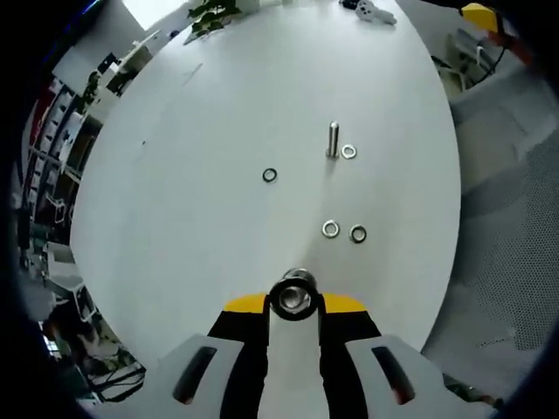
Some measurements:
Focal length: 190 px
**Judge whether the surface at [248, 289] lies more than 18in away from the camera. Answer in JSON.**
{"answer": false}

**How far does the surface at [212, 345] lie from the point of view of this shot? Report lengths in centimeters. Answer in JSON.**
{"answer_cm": 5.2}

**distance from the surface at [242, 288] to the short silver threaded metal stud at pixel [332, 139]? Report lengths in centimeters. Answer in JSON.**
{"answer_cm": 19.4}

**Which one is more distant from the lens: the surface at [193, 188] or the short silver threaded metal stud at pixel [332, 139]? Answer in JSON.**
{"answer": "surface at [193, 188]"}

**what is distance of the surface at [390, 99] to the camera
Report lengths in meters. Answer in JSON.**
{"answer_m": 0.218}

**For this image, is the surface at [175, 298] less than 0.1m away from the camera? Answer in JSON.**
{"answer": false}

